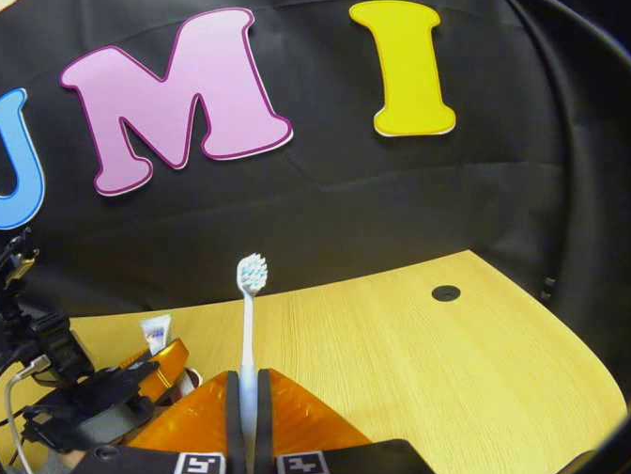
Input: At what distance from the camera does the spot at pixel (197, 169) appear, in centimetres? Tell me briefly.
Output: The spot at pixel (197, 169) has a depth from the camera of 45.1 cm.
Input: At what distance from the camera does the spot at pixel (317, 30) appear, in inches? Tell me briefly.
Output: The camera is separated from the spot at pixel (317, 30) by 15.4 in.
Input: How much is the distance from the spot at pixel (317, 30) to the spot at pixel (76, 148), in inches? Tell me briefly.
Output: distance from the spot at pixel (317, 30) to the spot at pixel (76, 148) is roughly 18.9 in
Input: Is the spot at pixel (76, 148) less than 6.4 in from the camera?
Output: no
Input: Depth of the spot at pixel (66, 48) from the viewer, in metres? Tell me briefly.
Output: Measured from the camera, the spot at pixel (66, 48) is 0.292 m away.
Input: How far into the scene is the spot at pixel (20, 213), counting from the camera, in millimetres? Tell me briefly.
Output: The spot at pixel (20, 213) appears at a camera distance of 388 mm.
